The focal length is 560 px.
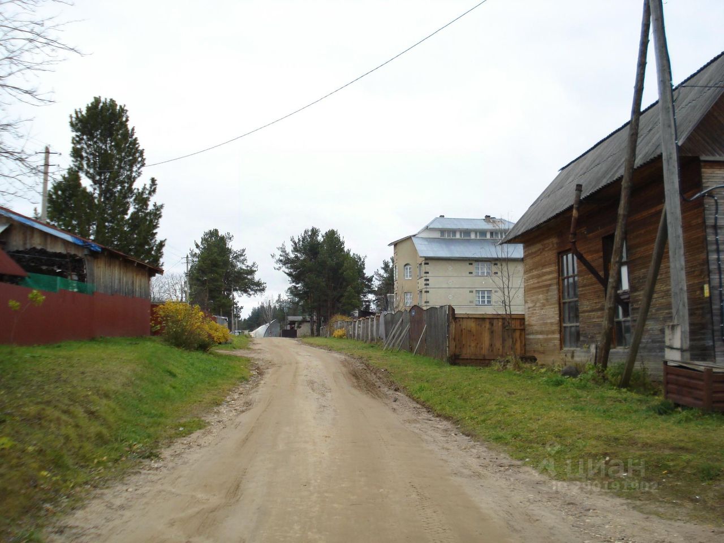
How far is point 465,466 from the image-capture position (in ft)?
24.4

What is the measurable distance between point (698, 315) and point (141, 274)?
69.7 ft

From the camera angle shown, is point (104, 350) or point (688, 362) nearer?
point (688, 362)

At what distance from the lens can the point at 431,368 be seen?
18578mm

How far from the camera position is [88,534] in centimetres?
497

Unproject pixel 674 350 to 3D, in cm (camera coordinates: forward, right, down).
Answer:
(1027, 577, 147)

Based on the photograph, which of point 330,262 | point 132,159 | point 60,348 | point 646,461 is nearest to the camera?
point 646,461

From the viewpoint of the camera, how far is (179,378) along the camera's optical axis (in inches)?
565

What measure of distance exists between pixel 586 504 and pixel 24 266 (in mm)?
16886

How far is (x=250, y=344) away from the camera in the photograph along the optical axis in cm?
3662

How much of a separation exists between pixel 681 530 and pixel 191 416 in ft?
28.2

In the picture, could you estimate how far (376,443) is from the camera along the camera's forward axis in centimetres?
868

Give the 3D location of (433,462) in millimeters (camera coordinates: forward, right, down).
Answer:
(7629, 982, 2621)

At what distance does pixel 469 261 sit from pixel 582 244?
34.9m

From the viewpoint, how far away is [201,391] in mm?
13977

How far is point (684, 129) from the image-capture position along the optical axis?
1187 centimetres

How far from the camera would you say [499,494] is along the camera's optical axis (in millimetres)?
6207

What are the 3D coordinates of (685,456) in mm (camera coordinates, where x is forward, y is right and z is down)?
(6922, 4027, 2308)

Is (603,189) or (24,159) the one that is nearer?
(24,159)

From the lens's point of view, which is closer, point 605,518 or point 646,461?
point 605,518

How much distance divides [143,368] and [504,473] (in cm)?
903

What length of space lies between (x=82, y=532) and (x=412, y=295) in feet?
160

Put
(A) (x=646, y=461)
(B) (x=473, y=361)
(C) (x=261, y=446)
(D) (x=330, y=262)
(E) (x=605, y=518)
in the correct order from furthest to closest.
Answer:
(D) (x=330, y=262), (B) (x=473, y=361), (C) (x=261, y=446), (A) (x=646, y=461), (E) (x=605, y=518)
